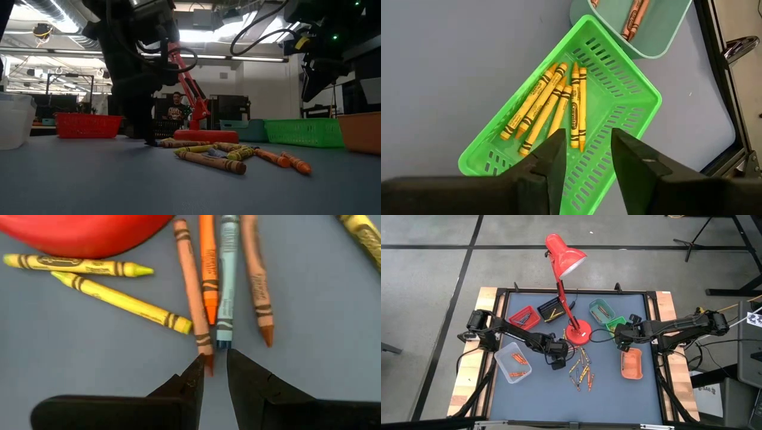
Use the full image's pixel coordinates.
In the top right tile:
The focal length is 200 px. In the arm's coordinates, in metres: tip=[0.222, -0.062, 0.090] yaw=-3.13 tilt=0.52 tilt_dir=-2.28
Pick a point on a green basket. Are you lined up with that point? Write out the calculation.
Green basket: at (601, 113)
Spot straight below the gripper: (548, 126)
Offset right in the image ≈ 0.063 m
Offset up in the image ≈ 0.013 m
Image right, in the arm's axes = (cos(yaw), sin(yaw)) = (cos(-3.13), sin(-3.13)) = (-1.000, -0.012)
Image up, in the arm's axes = (-sin(yaw), cos(yaw)) = (0.012, -1.000)
Move = offset right × image right + offset up × image up = 0.063 × (-1.000, -0.012) + 0.013 × (0.012, -1.000) = (-0.063, -0.014) m
New position = tip + move = (0.222, -0.062) + (-0.063, -0.014) = (0.159, -0.076) m
Distance to move = √((-0.063)² + (-0.014)²) = 0.065 m
Lined up (within 0.02 m)? 0.065 ≥ 0.02, so no
